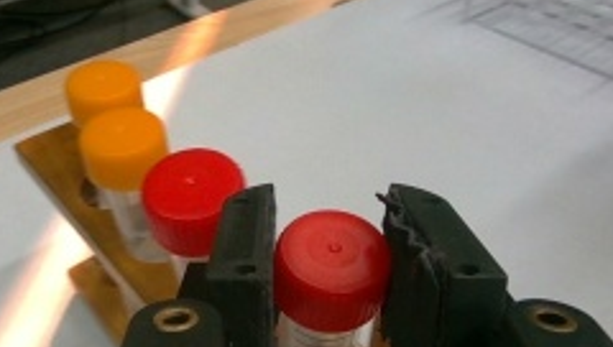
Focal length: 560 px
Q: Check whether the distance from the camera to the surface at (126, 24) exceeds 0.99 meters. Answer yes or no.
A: Yes.
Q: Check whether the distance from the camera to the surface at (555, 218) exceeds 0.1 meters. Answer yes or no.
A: Yes.
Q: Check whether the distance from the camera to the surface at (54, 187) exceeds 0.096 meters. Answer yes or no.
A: Yes.
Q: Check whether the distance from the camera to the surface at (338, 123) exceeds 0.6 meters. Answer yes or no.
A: No.
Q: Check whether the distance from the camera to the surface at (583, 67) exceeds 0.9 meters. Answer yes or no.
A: No.
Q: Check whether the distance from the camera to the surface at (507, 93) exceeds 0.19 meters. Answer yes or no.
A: Yes.
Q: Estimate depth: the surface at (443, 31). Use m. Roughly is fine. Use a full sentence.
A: The photo places the surface at (443, 31) at a depth of 0.46 meters.
